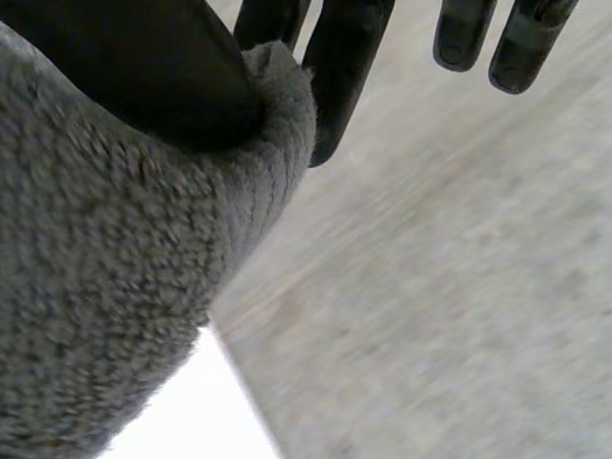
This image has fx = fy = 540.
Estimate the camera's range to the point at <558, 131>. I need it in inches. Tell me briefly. Relative to the camera, the point at <558, 131> sits at a depth of 24.9 in.
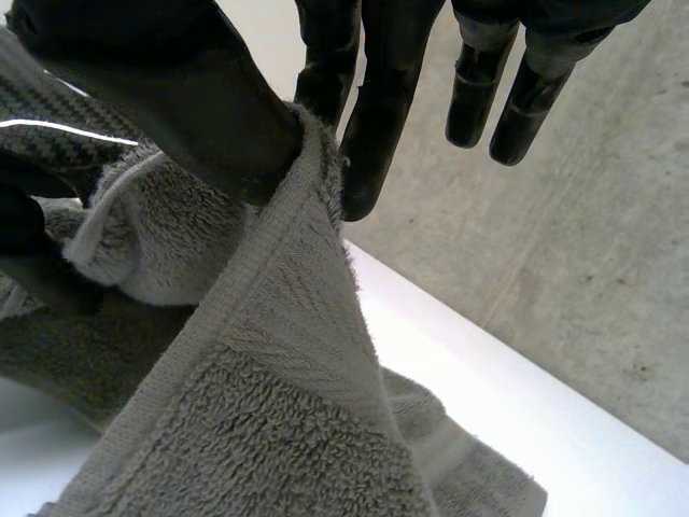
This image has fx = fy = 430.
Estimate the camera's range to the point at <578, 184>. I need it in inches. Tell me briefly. Relative to the camera, the point at <578, 184> sits at a depth of 24.3 in.
